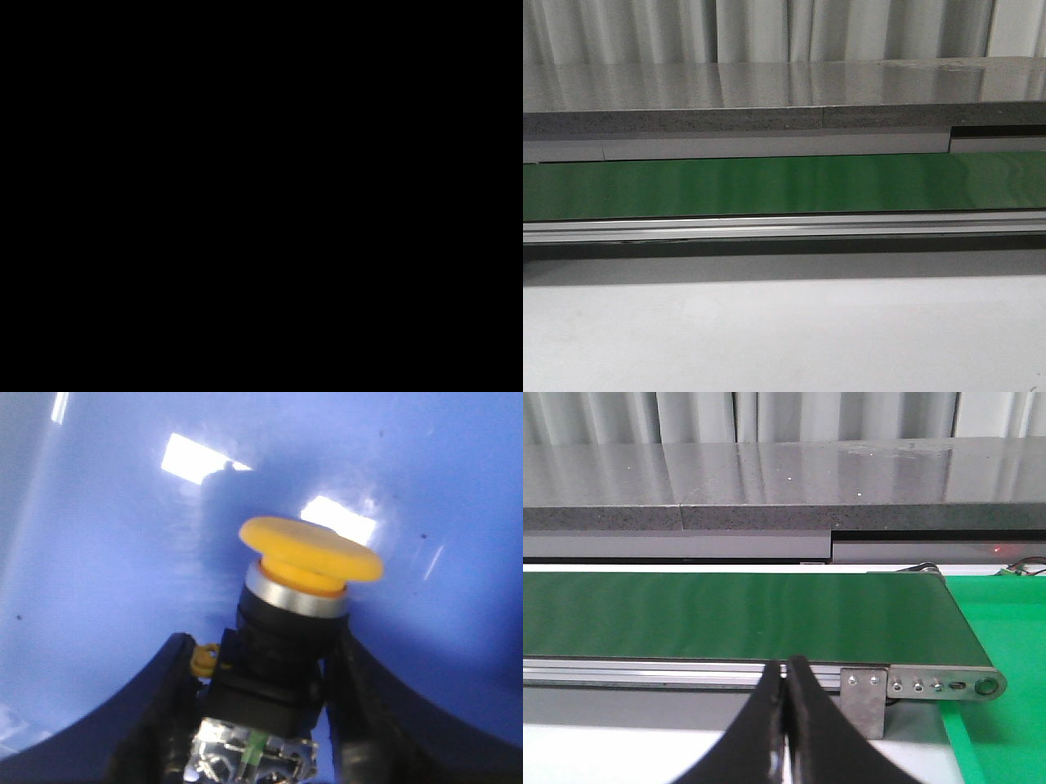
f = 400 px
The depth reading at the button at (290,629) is 10.6 centimeters.
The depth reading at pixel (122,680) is 15.0 centimeters.
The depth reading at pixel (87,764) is 6.2 centimeters.
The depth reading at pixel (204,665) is 11.4 centimeters.
